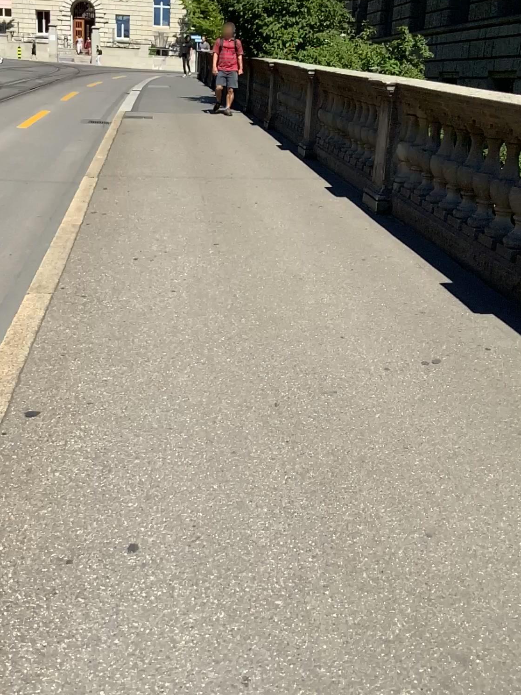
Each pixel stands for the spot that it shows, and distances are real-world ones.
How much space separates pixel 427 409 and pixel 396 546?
896 millimetres

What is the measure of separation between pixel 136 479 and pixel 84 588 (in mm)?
524

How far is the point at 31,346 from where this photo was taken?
3418mm

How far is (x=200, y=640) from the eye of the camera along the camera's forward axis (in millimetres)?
1840

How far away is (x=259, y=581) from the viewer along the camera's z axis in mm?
2047

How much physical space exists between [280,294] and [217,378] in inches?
44.5

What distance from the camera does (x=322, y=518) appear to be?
91.3 inches

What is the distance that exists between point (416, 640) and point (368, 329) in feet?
6.88

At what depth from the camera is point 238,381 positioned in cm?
318

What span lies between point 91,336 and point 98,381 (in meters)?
0.50

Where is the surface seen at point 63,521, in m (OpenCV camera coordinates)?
(-0.59, 0.52, 2.23)

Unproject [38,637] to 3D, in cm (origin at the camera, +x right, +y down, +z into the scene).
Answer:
(-53, 69, 182)

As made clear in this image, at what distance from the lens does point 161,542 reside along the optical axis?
2.17 m

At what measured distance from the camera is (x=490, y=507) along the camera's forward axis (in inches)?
93.8

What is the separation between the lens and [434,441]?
2759 millimetres

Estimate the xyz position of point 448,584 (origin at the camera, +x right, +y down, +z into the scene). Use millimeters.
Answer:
(503, 635, 2056)

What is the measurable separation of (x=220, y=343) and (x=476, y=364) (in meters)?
1.18

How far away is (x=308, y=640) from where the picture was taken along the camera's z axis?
1864 millimetres
